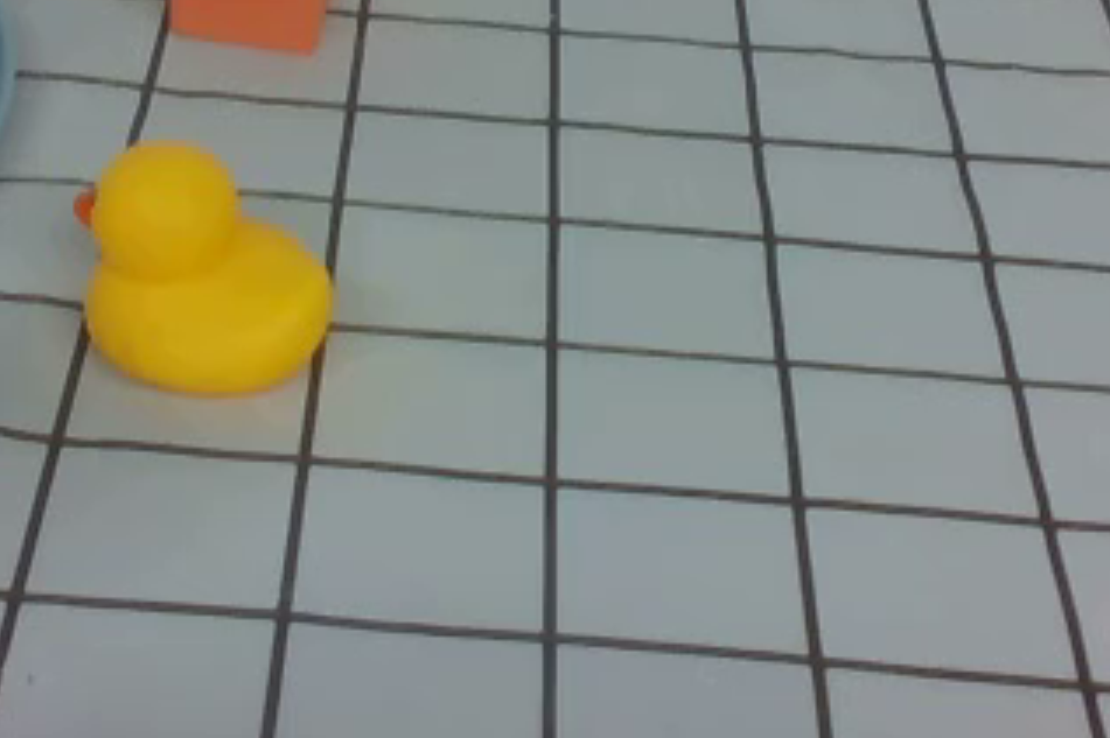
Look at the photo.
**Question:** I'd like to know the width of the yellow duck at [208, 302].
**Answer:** Just about 4.9 centimetres.

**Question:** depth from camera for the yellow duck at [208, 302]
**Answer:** 38.5 centimetres or so.

